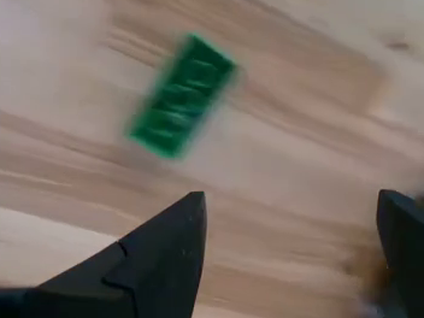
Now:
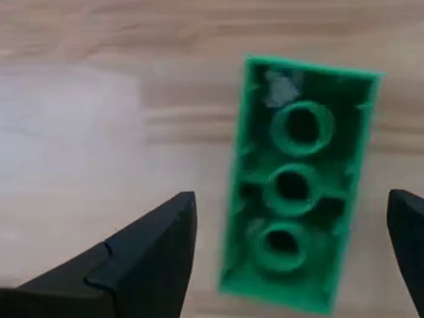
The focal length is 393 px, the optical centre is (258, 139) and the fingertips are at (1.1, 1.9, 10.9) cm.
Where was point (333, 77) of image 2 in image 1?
[221, 57]
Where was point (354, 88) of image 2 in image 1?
[228, 65]
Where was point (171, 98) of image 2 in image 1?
[130, 28]
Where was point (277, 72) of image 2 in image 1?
[198, 44]
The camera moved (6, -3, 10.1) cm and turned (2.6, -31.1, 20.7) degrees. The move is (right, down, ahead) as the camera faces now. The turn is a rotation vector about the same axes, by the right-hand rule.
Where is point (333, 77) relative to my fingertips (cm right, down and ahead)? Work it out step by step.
Same point in image 1: (221, 57)
Lens distortion: small
Corrected for the turn = (221, 57) rotated by (-2.6, 31.1, -20.7) degrees = (414, 48)
Disparity in x = 414 − 333 = 81 px
Pixels from centre = 414 − 258 = 156 px
Depth = (focal length × move right − pixels from centre × move ahead) ÷ disparity = (393 × 6 − 156 × 10.1) ÷ 81 = (2358 − 1575.6) ÷ 81 = 782.4 ÷ 81 = 9.7 cm
Right of the camera = (x − centre x) × depth ÷ focal length = (333 − 258) × 9.7 ÷ 393 = 1.9 cm
Down from the camera = (y − centre y) × depth ÷ focal length = (77 − 139) × 9.7 ÷ 393 = -1.5 cm
From the fingertips = (right, down, depth) − fingertips = (1.9, -1.5, 9.7) − (1.1, 1.9, 10.9) = (0.8, -3.4, -1.2) cm
Between the fingers? no
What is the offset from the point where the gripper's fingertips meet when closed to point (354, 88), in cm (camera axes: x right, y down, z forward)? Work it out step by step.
Same point in image 1: (228, 65)
Lens distortion: small
Corrected for the turn = (228, 65) rotated by (-2.6, 31.1, -20.7) degrees = (425, 53)
Disparity in x = 425 − 354 = 71 px
Pixels from centre = 425 − 258 = 167 px
Depth = (focal length × move right − pixels from centre × move ahead) ÷ disparity = (393 × 6 − 167 × 10.1) ÷ 71 = (2358 − 1686.7) ÷ 71 = 671.3 ÷ 71 = 9.5 cm
Right of the camera = (x − centre x) × depth ÷ focal length = (354 − 258) × 9.5 ÷ 393 = 2.3 cm
Down from the camera = (y − centre y) × depth ÷ focal length = (88 − 139) × 9.5 ÷ 393 = -1.2 cm
From the fingertips = (right, down, depth) − fingertips = (2.3, -1.2, 9.5) − (1.1, 1.9, 10.9) = (1.2, -3.1, -1.4) cm
Between the fingers? no
